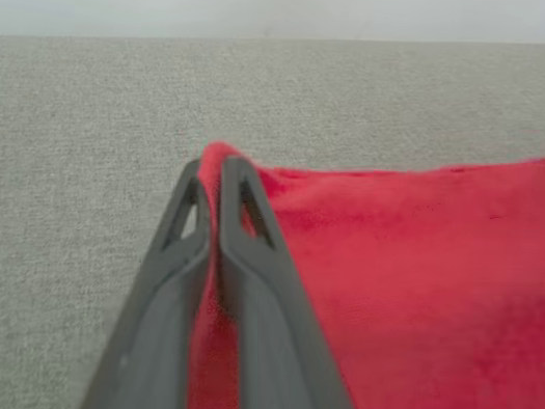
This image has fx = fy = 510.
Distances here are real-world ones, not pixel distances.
pixel <27, 400> → pixel <116, 16> length ... 36 cm
pixel <276, 376> → pixel <535, 32> length ... 62 cm
distant one of pixel <104, 135>, pixel <27, 400> ... pixel <104, 135>
straight-line distance pixel <514, 88> to pixel <39, 139> ... 28 cm
distance from camera to pixel <276, 376> ... 7 cm
depth reading for pixel <514, 88> ... 32 cm
shallower of pixel <116, 16> and pixel <39, 139> ... pixel <39, 139>
pixel <535, 32> z-depth ... 57 cm
